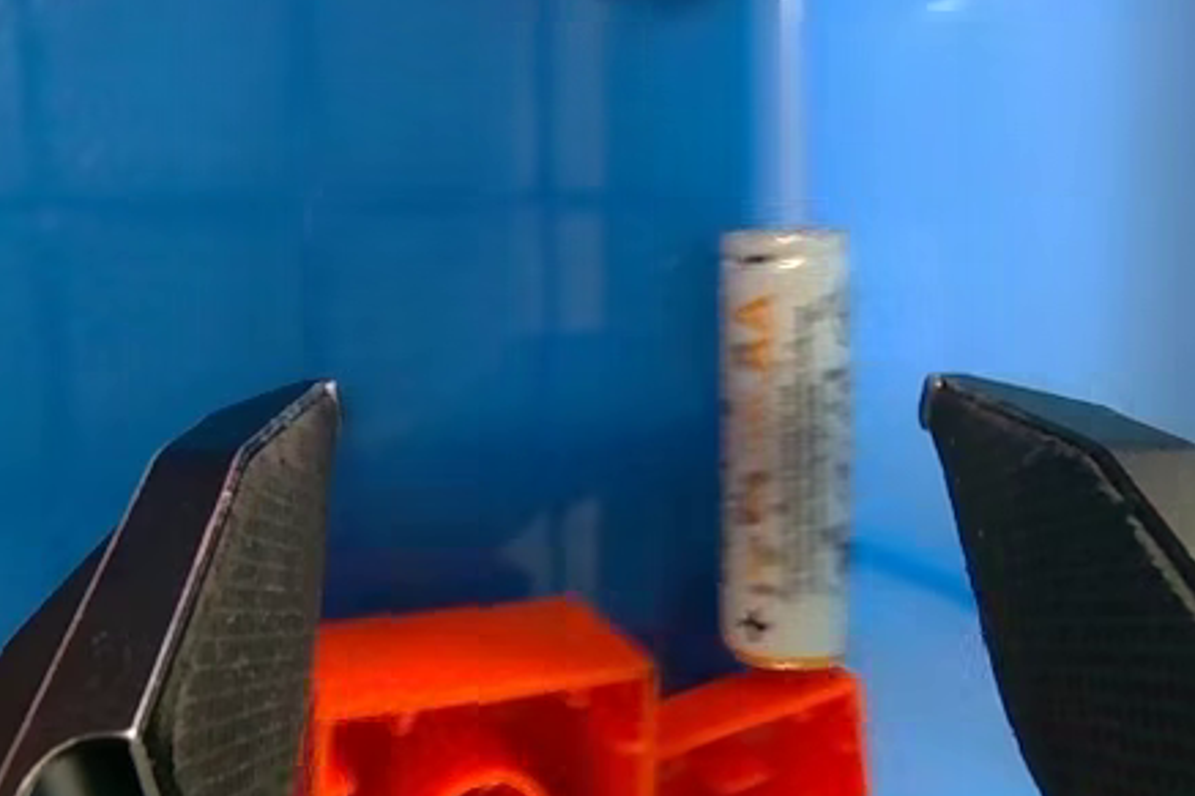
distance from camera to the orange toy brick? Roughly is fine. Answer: 0.10 m.
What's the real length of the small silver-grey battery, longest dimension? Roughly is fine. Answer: 0.05 m.
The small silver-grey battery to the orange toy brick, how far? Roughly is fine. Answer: 0.05 m.
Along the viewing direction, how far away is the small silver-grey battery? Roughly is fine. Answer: 0.12 m.
